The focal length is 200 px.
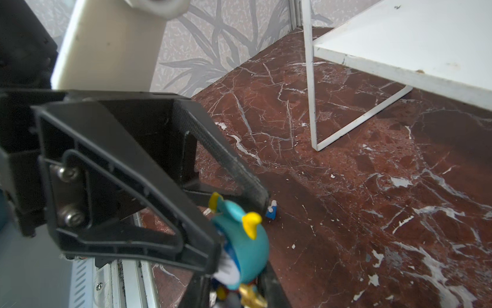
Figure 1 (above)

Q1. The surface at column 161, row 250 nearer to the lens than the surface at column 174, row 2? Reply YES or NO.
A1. YES

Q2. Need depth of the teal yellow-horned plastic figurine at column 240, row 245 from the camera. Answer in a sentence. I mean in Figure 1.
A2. The teal yellow-horned plastic figurine at column 240, row 245 sits about 77 millimeters away.

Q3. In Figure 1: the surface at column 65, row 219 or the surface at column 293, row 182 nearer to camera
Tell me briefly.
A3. The surface at column 65, row 219.

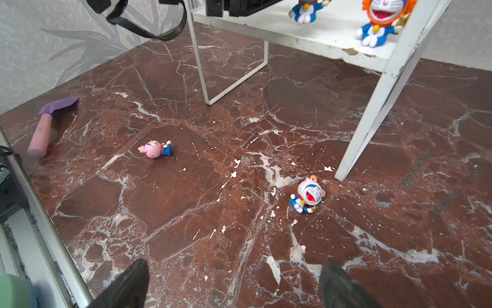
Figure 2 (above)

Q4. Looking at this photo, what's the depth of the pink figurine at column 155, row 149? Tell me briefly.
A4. Approximately 323 millimeters.

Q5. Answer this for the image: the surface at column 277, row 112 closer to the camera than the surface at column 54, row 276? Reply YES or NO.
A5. NO

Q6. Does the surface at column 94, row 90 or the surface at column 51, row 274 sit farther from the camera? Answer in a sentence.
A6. That would be the surface at column 94, row 90.

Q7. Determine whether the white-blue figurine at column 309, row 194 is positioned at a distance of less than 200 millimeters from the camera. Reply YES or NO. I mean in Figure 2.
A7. NO

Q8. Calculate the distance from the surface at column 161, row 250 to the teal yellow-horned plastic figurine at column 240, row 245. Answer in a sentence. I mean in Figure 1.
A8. It's about 30 millimeters.

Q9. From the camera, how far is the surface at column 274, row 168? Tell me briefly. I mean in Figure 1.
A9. 345 millimeters.

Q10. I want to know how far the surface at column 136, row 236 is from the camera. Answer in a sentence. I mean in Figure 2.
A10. The camera is 257 millimeters from the surface at column 136, row 236.

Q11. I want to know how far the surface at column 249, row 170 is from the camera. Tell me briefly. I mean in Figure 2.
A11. Looks like 316 millimeters.

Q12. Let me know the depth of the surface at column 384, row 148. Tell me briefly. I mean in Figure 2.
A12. Roughly 330 millimeters from the viewpoint.

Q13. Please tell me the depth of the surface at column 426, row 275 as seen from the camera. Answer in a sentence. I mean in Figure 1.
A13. It's about 208 millimeters away.

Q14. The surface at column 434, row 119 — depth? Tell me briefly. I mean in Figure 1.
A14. Looks like 322 millimeters.

